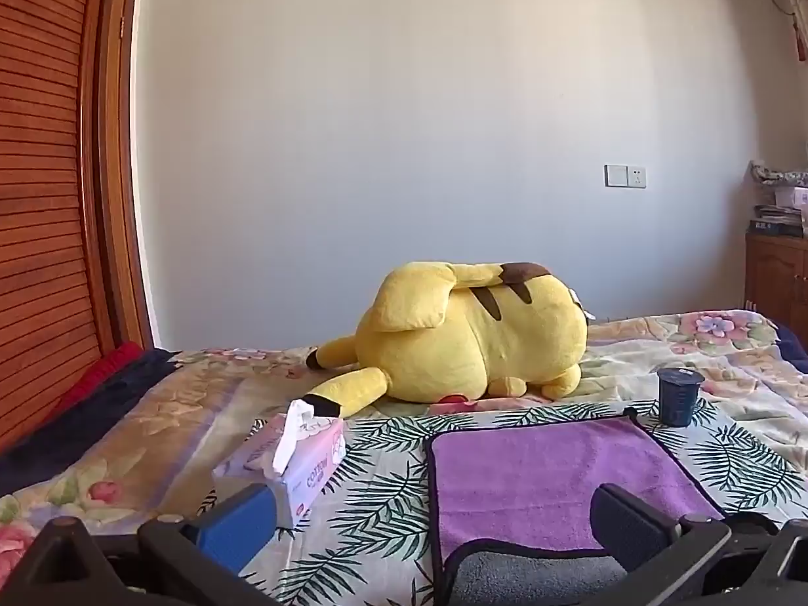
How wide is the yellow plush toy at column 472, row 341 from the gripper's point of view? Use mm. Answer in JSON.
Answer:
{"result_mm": 210}
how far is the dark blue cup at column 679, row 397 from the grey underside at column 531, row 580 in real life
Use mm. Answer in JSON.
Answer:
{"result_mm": 375}
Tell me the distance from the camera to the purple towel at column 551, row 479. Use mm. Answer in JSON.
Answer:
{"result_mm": 492}
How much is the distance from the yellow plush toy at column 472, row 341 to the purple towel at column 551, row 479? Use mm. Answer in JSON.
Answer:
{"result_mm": 315}
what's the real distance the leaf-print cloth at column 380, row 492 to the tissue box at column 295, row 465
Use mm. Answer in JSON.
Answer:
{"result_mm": 98}
